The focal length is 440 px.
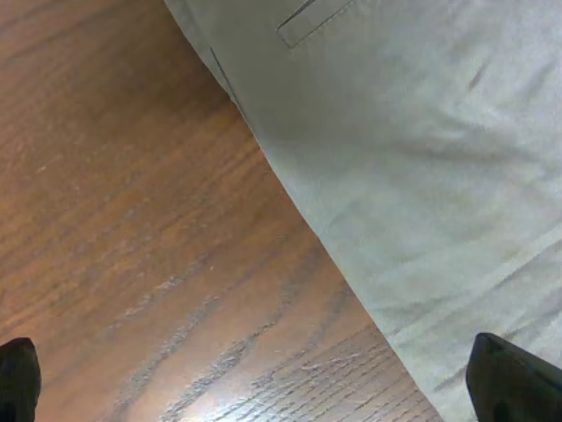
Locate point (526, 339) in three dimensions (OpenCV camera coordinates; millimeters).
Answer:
(105, 55, 194)

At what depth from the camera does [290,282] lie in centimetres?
20.7

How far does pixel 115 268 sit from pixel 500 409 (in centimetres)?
17.0

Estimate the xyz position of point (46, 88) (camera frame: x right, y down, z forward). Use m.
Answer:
(-0.114, -0.060, 0.204)

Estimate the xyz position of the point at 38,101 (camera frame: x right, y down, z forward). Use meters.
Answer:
(-0.118, -0.053, 0.204)

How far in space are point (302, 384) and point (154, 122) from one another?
0.470ft

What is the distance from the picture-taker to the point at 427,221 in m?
0.193

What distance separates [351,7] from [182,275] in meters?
0.142

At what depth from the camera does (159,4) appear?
0.206 m

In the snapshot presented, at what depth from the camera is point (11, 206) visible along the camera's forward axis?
20.3 centimetres

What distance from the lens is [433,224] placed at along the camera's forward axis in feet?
0.632

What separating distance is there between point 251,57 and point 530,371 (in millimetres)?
159

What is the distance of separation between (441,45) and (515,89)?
0.120ft

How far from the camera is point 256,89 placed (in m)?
0.194

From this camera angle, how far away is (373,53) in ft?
0.627

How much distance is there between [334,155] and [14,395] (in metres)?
0.147

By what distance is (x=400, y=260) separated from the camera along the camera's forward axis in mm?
193

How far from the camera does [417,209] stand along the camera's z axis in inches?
7.58
